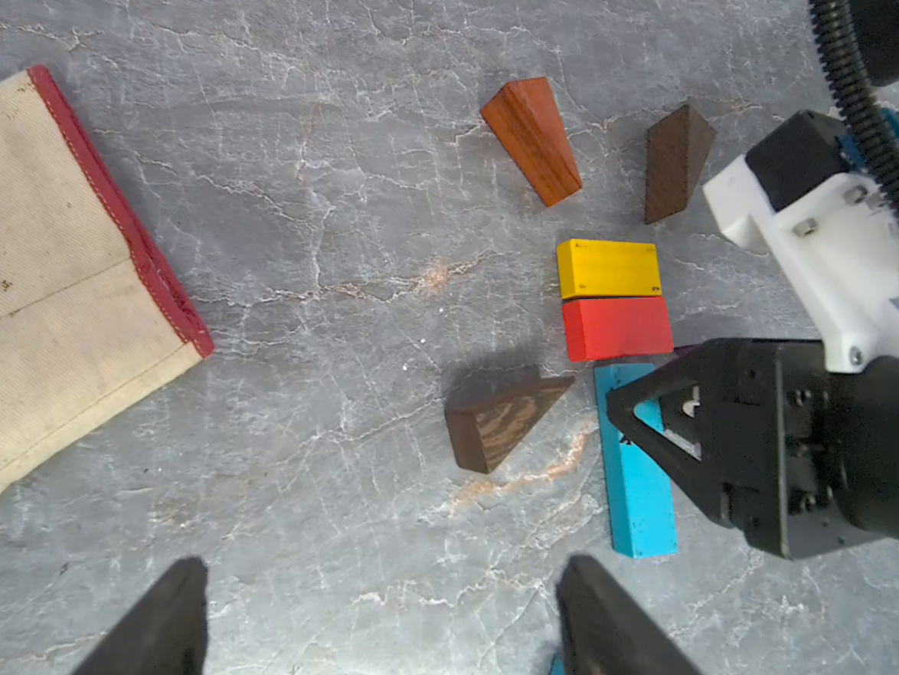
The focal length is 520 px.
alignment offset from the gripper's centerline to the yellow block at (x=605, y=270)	Right by 127 mm and down by 29 mm
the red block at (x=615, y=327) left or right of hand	Right
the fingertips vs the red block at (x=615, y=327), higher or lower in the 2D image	Lower
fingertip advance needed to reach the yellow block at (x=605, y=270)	195 mm
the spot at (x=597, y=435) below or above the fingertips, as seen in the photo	Above
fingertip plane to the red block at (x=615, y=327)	177 mm
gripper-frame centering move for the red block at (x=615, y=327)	Right by 130 mm and down by 52 mm
